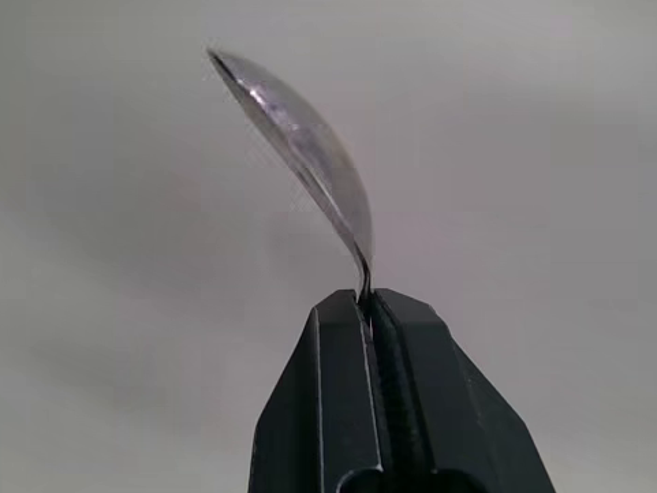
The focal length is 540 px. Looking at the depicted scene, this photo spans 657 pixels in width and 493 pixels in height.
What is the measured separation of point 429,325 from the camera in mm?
76

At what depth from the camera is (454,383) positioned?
67 millimetres

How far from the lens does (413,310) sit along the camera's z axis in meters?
0.081

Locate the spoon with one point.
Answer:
[309, 155]

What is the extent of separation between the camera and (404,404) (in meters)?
0.065

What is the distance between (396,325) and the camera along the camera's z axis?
0.250ft
